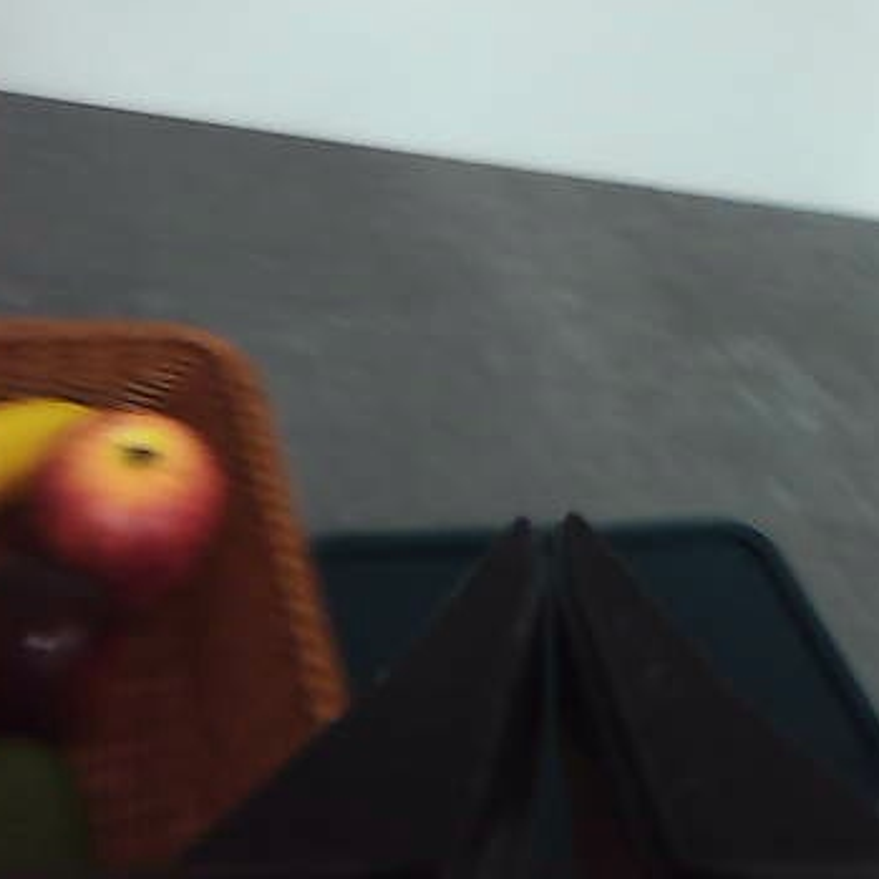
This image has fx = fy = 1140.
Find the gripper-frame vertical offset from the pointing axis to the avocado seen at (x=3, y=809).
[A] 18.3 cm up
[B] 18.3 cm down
B
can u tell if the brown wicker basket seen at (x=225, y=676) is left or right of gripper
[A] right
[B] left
B
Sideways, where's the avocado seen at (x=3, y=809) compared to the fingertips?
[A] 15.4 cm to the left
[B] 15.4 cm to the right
A
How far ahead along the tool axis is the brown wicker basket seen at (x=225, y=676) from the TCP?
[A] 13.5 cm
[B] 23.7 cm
B
